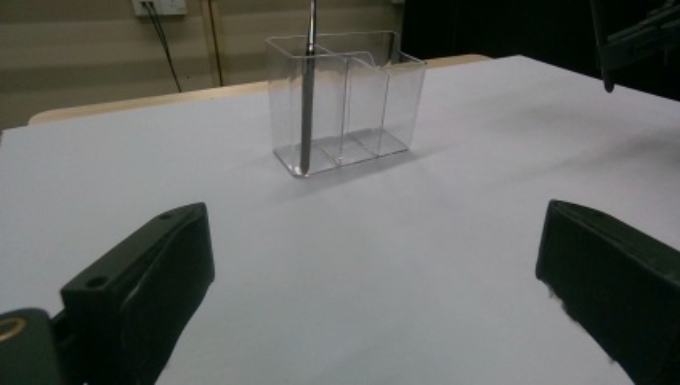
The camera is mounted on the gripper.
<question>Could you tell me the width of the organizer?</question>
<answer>13.2 cm</answer>
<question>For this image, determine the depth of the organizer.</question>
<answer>27.4 cm</answer>
